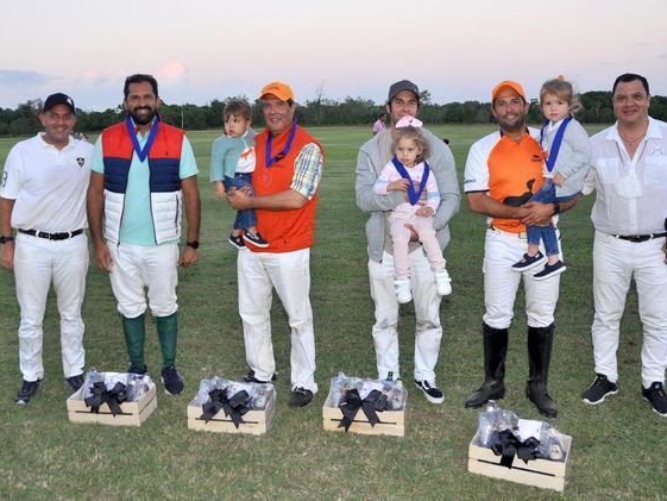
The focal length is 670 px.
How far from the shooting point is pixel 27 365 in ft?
18.7

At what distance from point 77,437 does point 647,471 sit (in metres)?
4.00

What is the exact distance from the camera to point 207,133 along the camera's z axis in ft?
207

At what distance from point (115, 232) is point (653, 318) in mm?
4333

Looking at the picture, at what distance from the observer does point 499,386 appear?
560 centimetres

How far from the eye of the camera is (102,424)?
5168 millimetres

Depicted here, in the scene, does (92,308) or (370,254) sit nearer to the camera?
(370,254)

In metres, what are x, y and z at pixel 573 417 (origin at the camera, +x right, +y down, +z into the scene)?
(1.88, 1.31, 5.27)

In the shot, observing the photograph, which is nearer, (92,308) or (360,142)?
(92,308)

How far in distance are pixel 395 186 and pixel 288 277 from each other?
110 centimetres

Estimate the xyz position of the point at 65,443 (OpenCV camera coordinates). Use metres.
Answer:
(-1.94, 1.40, 4.88)

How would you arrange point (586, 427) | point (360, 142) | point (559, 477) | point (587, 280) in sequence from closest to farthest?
point (559, 477), point (586, 427), point (587, 280), point (360, 142)

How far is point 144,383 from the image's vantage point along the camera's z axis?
211 inches

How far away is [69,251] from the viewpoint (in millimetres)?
5486

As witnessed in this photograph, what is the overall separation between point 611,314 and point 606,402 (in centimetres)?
72

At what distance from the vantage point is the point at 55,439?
16.2 feet

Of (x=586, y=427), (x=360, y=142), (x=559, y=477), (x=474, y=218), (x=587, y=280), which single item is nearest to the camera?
(x=559, y=477)

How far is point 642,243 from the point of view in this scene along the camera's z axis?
5.20 meters

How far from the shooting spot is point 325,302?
8633 millimetres

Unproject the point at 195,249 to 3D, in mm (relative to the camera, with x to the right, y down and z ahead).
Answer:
(-1160, -10, 5665)

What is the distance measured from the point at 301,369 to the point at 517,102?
107 inches

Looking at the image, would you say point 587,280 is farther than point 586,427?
Yes

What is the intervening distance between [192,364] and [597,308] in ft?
12.3
